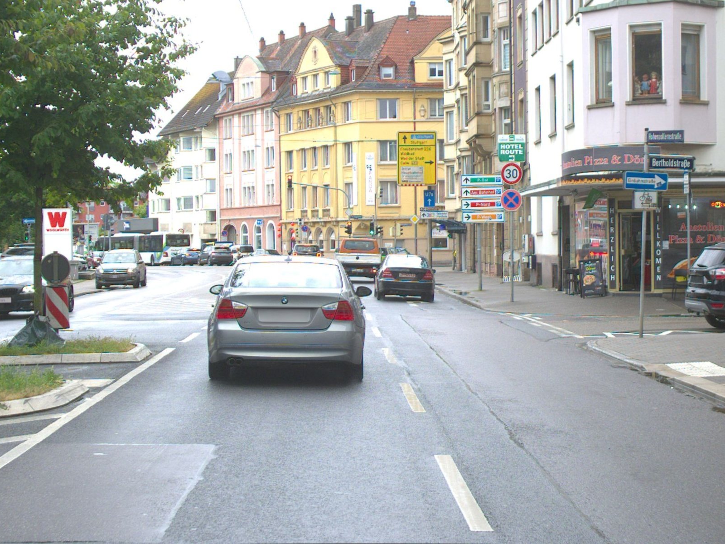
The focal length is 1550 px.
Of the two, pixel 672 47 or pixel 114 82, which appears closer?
pixel 114 82

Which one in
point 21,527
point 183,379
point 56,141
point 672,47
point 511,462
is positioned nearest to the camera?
point 21,527

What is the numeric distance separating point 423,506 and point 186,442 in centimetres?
344

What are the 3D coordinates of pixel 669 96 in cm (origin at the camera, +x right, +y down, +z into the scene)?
(782, -445, 3963)

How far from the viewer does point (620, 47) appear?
137 ft

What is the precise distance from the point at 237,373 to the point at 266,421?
10.6 ft

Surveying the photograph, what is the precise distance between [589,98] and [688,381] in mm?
29439

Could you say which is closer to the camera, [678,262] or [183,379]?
[183,379]

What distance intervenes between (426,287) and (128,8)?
2494 centimetres

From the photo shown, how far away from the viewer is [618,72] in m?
41.9

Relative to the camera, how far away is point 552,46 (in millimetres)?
54958

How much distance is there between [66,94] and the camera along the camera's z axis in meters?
19.8

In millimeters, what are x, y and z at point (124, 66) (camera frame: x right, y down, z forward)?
(-3121, -2674, 20370)

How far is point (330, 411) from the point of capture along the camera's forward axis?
46.7ft

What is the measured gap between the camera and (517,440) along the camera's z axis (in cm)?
1253

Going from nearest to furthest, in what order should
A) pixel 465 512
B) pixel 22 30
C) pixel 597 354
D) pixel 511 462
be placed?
pixel 465 512, pixel 511 462, pixel 22 30, pixel 597 354

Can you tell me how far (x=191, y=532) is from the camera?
842 centimetres

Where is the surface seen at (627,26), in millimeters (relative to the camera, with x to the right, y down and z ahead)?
(6801, -6255, 39880)

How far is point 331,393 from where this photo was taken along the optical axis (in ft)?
52.8

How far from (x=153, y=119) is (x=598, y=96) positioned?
22725 millimetres

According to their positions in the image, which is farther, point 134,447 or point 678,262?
point 678,262

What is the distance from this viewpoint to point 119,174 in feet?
71.1

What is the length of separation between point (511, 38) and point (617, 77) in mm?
22844
